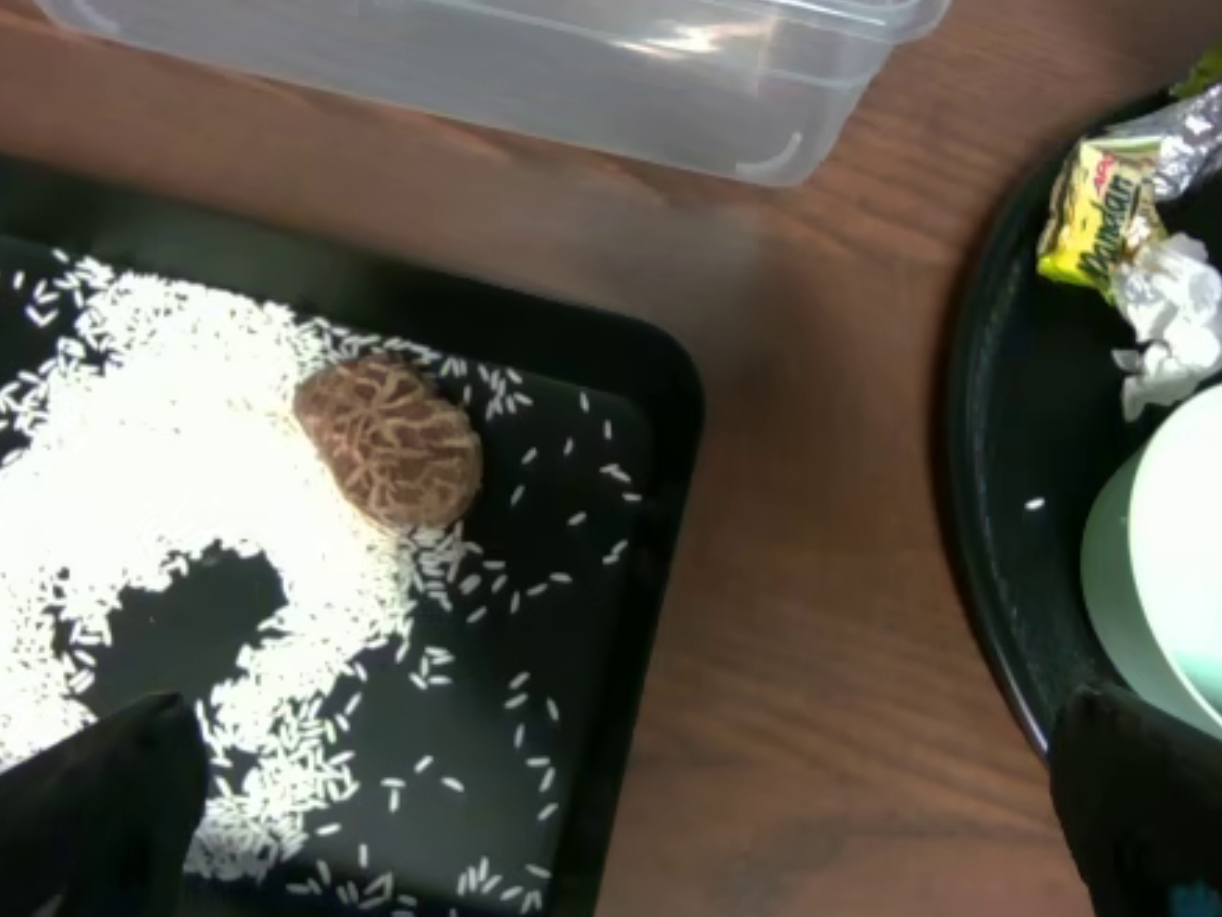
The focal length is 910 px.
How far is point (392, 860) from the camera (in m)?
0.251
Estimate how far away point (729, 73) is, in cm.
27.7
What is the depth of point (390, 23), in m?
0.285
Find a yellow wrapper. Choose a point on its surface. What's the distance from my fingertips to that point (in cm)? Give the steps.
Where the fingertips would meet: at (621, 737), depth ≈ 9.5 cm
Yellow wrapper: at (1103, 223), depth ≈ 32.0 cm
Ahead = object depth - fingertip depth = 32.0 - 9.5 = 22.5 cm
Right of the fingertips ≈ 17.0 cm
Down from the fingertips ≈ -10.3 cm
Straight-line distance = sqrt(ahead^2 + right^2 + down^2) = sqrt(22.5^2 + 17.0^2 + (-10.3)^2) = 30.0 cm
